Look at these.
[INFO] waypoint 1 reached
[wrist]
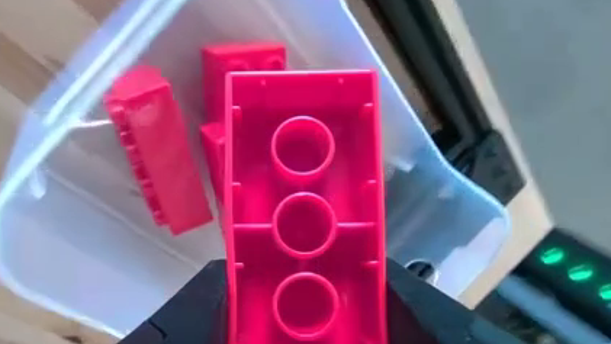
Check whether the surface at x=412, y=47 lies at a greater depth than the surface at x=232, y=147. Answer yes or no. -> yes
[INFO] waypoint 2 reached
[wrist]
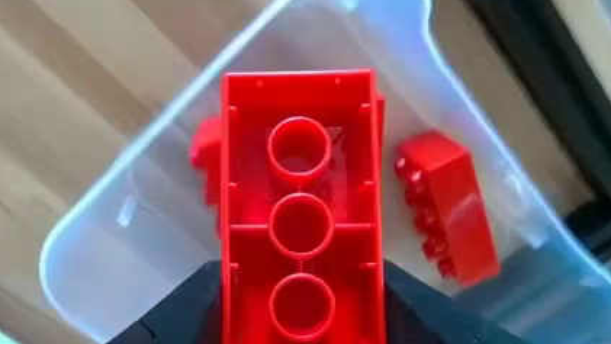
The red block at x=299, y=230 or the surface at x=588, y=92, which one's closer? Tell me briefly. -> The red block at x=299, y=230.
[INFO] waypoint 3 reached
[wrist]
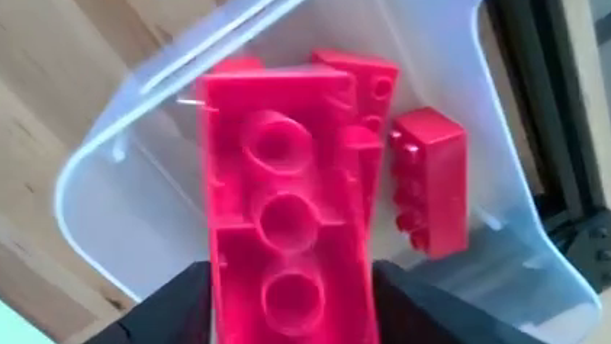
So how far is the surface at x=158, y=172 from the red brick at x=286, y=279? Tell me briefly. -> approx 13.2 cm
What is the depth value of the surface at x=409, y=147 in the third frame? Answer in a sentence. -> I'd estimate 20.9 cm.
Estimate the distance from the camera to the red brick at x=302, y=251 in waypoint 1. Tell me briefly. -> 9.7 cm or so.
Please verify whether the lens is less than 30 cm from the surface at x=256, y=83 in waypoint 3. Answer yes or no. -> yes
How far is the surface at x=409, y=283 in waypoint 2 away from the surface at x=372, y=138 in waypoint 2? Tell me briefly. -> About 3.0 cm, straight-line.
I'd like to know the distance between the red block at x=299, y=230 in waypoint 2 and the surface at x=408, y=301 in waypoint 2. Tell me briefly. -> Close to 2.6 cm.
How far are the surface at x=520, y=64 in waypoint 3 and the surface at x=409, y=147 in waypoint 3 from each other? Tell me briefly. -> Close to 6.5 cm.
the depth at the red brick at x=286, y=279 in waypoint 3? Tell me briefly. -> Estimated at 10.1 cm.
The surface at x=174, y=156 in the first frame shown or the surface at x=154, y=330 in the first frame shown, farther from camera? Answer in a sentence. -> The more distant is the surface at x=174, y=156 in the first frame shown.
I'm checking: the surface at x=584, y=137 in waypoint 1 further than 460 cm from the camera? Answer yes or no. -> no
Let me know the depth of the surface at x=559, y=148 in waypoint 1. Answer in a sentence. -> It's roughly 206.8 cm from the lens.
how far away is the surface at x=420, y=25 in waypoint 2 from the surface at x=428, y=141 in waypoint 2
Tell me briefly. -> Approximately 7.7 cm.
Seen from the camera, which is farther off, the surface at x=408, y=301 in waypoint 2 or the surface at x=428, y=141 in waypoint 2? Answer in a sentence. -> The more distant is the surface at x=428, y=141 in waypoint 2.
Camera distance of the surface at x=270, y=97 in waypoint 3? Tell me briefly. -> Roughly 11.1 cm from the viewpoint.
